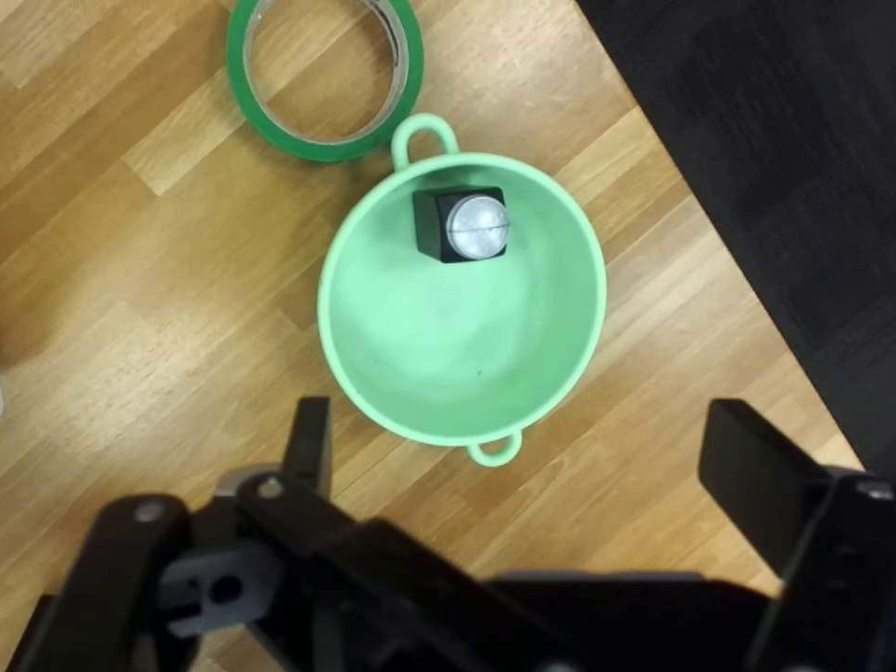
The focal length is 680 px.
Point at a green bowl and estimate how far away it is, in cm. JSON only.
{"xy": [457, 339], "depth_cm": 41.6}
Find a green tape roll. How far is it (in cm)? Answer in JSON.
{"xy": [350, 147], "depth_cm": 35.3}
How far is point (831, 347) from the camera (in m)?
1.386
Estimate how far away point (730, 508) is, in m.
0.148
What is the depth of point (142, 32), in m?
0.345
